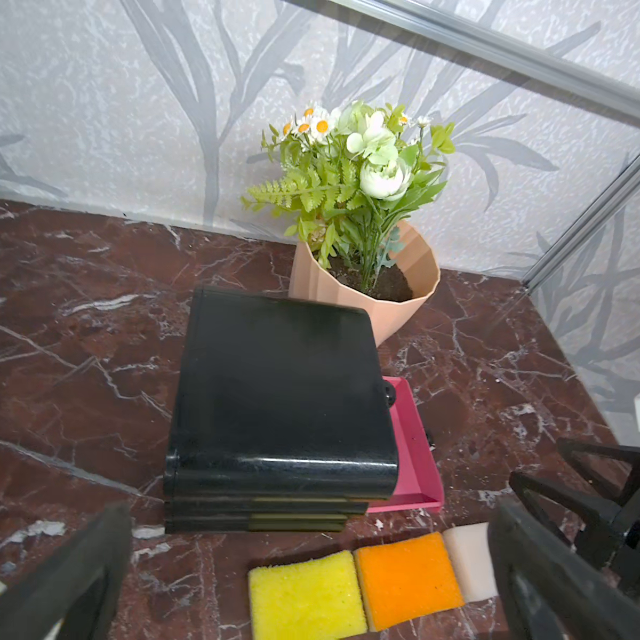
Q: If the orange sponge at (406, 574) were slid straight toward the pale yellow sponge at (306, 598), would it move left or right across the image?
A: Left.
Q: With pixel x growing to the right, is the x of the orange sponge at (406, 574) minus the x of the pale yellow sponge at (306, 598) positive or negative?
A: Positive.
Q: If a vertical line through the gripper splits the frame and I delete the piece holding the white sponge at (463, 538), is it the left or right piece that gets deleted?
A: Right.
